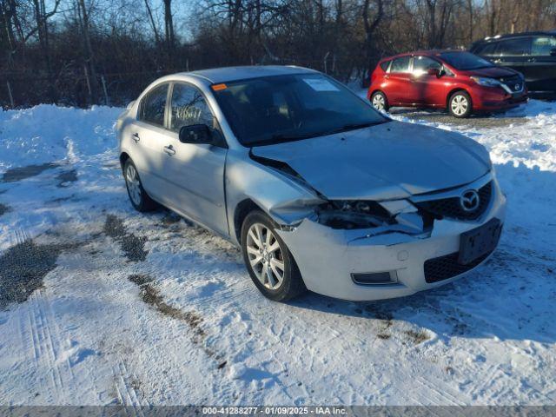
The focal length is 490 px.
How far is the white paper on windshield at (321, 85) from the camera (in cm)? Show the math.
Edge pixels: (303, 79), (338, 90)
Real size ≈ 36.6 cm
Size in pixels = √((338 - 303)² + (90 - 79)²) = 37 px
Distance from the camera = focal length · real size / size in pixels = 490 · 36.6 / 37 = 484.7 cm
